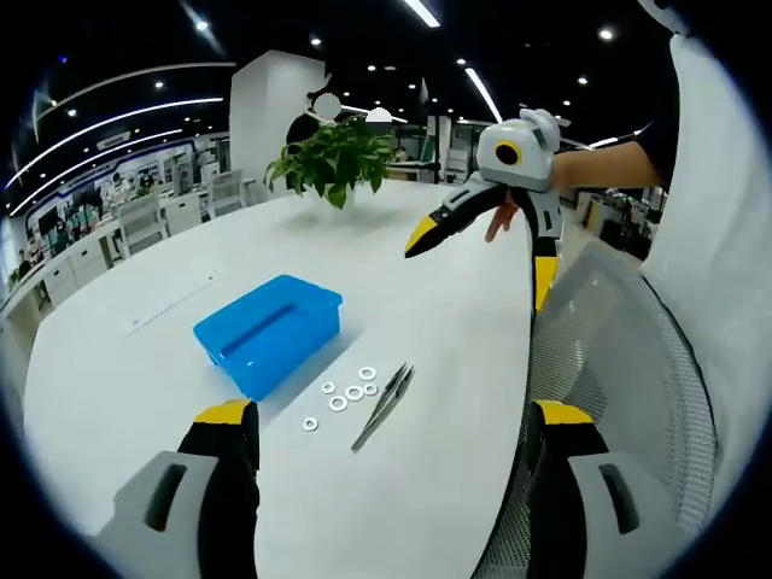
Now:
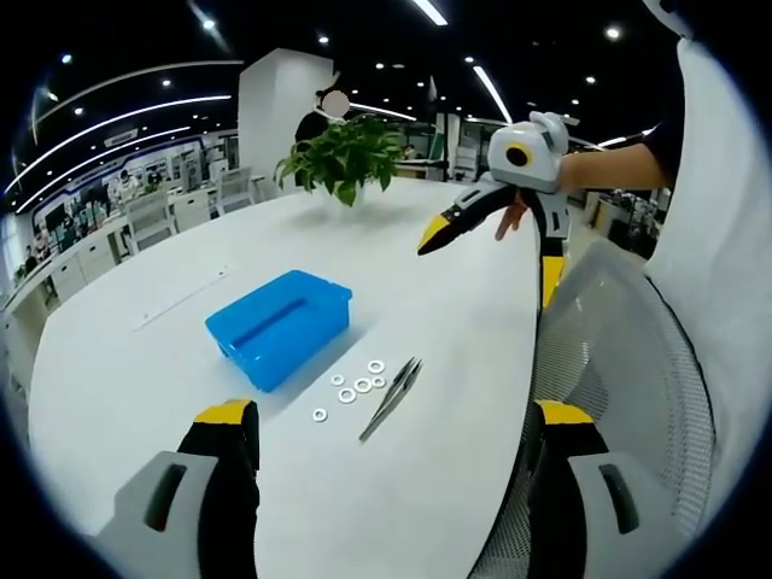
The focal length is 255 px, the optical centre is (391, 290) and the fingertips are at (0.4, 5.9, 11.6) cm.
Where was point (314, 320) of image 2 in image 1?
[304, 325]
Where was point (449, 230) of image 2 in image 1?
[437, 232]
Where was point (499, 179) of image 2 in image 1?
[489, 178]
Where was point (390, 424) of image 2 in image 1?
[383, 432]
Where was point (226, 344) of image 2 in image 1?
[214, 352]
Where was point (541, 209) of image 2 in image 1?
[532, 208]
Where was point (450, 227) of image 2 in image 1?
[438, 228]
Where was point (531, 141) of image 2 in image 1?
[521, 138]
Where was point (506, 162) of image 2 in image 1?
[495, 160]
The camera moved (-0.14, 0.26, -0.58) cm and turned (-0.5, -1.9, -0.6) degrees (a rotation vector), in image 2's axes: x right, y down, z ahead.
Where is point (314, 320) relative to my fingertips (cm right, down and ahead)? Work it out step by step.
In image 1: (304, 325)
Lens distortion: small
Corrected for the turn = (304, 325) rotated by (0.5, 1.9, 0.6) degrees = (313, 322)
Shift in y = 322 - 320 = 2 px, too small to triangulate
Estimated depth ≈ 27.7 cm
Right of the camera ≈ -8.7 cm
Down from the camera ≈ 3.4 cm
Offset = (right, down, depth) - fingertips = (-8.7, 3.4, 27.7) - (0.4, 5.9, 11.6) = (-9.1, -2.5, 16.1) cm
Between the fingers? no
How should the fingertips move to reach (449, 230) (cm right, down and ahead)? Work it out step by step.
In image 1: (437, 232)
Lens distortion: small
Corrected for the turn = (437, 232) rotated by (0.5, 1.9, 0.6) degrees = (447, 230)
Shift in x = 447 - 449 = -2 px, too small to triangulate
Estimated depth ≈ 26.6 cm
Right of the camera ≈ 6.2 cm
Down from the camera ≈ -6.4 cm
Offset = (right, down, depth) - fingertips = (6.2, -6.4, 26.6) - (0.4, 5.9, 11.6) = (5.8, -12.3, 15.0) cm
Between the fingers? no
